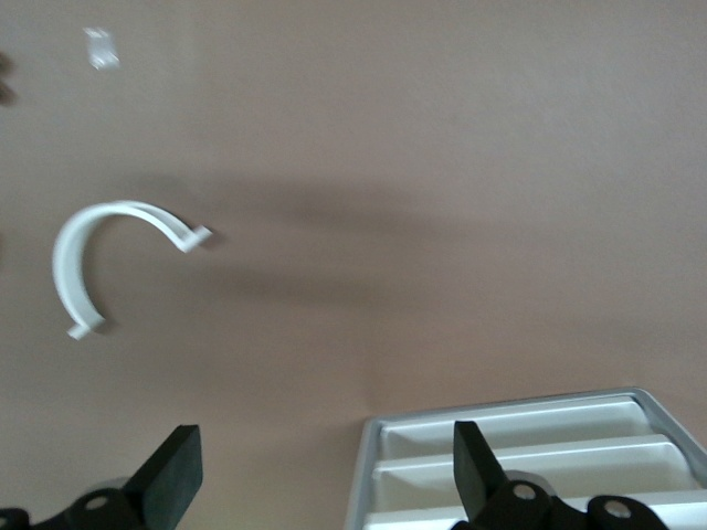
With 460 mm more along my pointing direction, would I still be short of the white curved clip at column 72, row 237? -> No
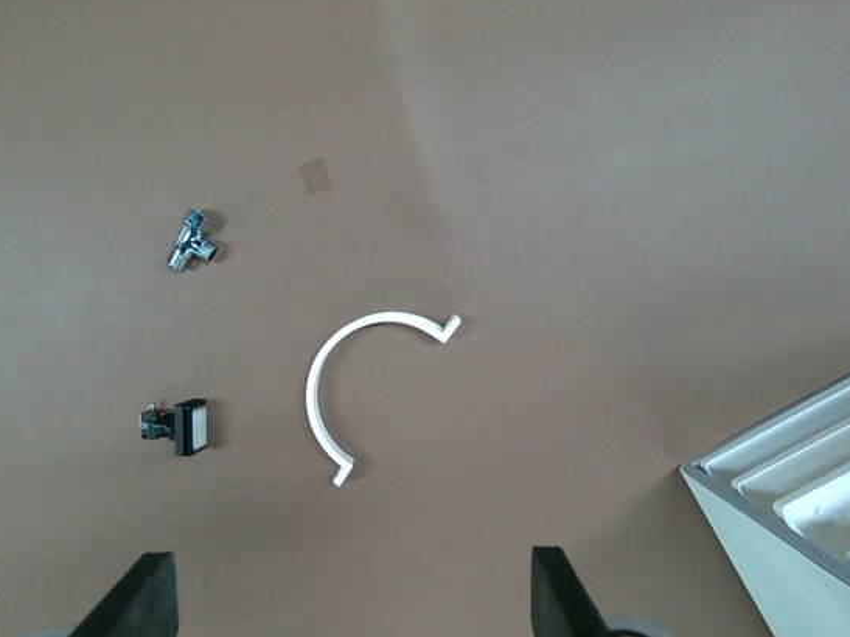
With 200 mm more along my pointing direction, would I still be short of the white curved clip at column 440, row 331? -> Yes
